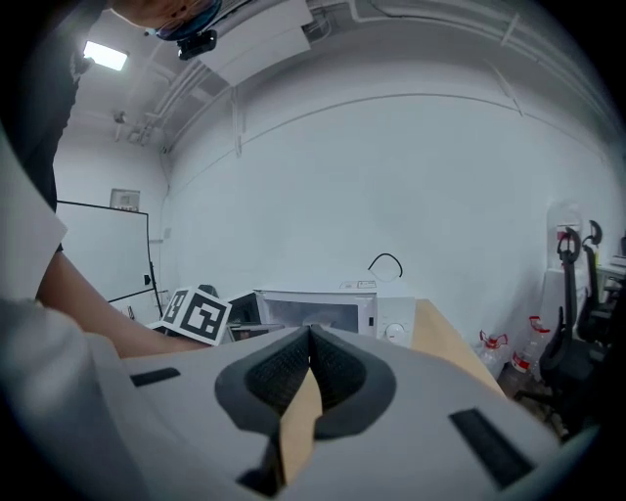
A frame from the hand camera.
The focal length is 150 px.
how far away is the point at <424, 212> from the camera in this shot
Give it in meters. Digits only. 0.667
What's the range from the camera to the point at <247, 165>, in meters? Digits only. 1.053
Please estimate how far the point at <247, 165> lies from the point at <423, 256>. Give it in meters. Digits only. 1.385
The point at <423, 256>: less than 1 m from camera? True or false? True.
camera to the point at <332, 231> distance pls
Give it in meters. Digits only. 0.854
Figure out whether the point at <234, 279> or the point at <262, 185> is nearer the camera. point at <262, 185>
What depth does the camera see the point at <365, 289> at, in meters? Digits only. 0.328
